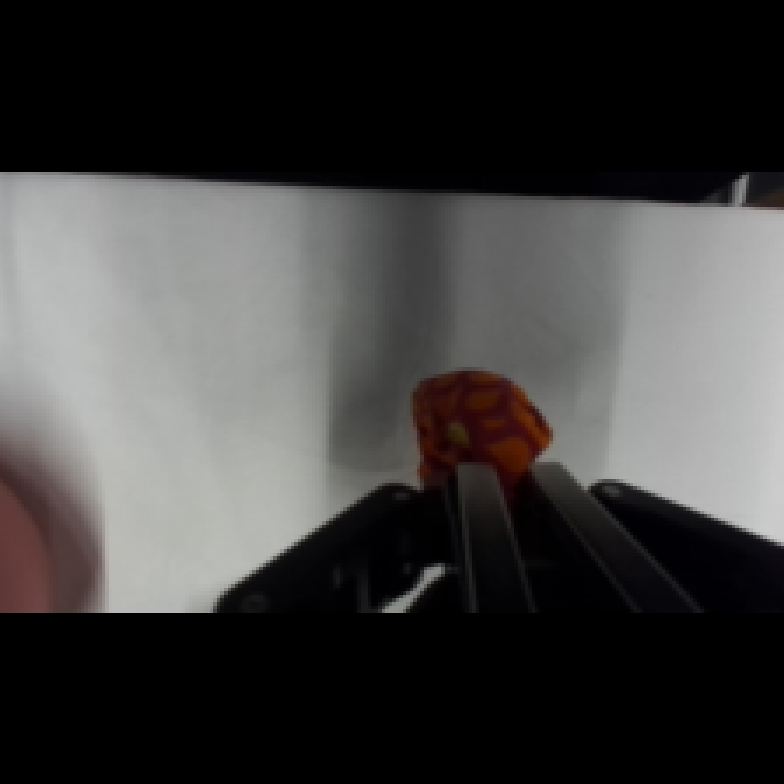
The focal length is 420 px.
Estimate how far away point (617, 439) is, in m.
0.21
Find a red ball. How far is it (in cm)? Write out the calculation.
Pixel: (477, 425)
Opposite edges: (418, 432), (551, 432)
Apparent size = 551 − 418 = 133 px
Actual size ≈ 4.3 cm
Distance = focal length × actual size ÷ apparent size = 420 × 4.3 ÷ 133 = 13.6 cm
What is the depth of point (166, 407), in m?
0.20
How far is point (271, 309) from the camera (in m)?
0.20
